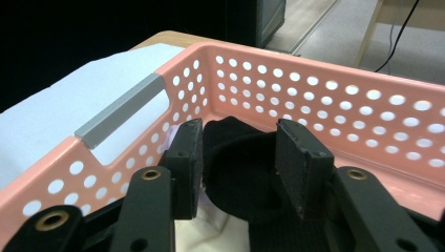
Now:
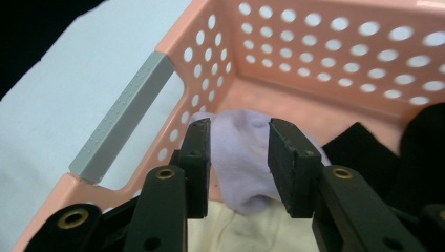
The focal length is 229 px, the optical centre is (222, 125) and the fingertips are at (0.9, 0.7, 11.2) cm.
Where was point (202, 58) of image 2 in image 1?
[186, 86]
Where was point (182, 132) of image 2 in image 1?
[161, 138]
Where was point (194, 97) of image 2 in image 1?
[175, 113]
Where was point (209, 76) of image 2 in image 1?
[189, 102]
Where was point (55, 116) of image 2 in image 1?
[51, 127]
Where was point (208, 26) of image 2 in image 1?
[193, 66]
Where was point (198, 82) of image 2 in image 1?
[180, 103]
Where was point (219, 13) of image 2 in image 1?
[202, 60]
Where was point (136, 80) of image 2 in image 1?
[137, 86]
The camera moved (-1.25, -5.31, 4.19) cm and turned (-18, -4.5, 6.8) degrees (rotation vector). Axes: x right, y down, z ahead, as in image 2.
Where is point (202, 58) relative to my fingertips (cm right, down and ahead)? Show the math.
Match in image 1: (186, 86)
Lens distortion: small
Corrected for the turn = (186, 86) rotated by (18, 4.5, -6.8) degrees = (192, 10)
Parallax in y = 10 - 58 = -48 px
Pixels from centre = 10 - 125 = -115 px
Depth = (focal length · move down - pixels from centre · move ahead) / parallax = (229 · (-5.31) - (-115) · 4.19) / (-48) = (-1215.99 - (-481.85)) / (-48) = -734.14 / (-48) = 15.3 cm
Right of the camera = (x - centre x) · depth / focal length = (202 - 222) · 15.3 / 229 = -1.3 cm
Down from the camera = (y - centre y) · depth / focal length = (58 - 125) · 15.3 / 229 = -4.5 cm
Offset = (right, down, depth) - fingertips = (-1.3, -4.5, 15.3) - (0.9, 0.7, 11.2) = (-2.2, -5.2, 4.1) cm
Between the fingers? no
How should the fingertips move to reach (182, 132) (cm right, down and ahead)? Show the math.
Match in image 1: (161, 138)
Lens distortion: small
Corrected for the turn = (161, 138) rotated by (18, 4.5, -6.8) degrees = (176, 72)
Parallax in y = 72 - 132 = -60 px
Pixels from centre = 72 - 125 = -53 px
Depth = (focal length · move down - pixels from centre · move ahead) / parallax = (229 · (-5.31) - (-53) · 4.19) / (-60) = (-1215.99 - (-222.07)) / (-60) = -993.92 / (-60) = 16.6 cm
Right of the camera = (x - centre x) · depth / focal length = (182 - 222) · 16.6 / 229 = -2.9 cm
Down from the camera = (y - centre y) · depth / focal length = (132 - 125) · 16.6 / 229 = 0.5 cm
Offset = (right, down, depth) - fingertips = (-2.9, 0.5, 16.6) - (0.9, 0.7, 11.2) = (-3.8, -0.2, 5.4) cm
Between the fingers? no
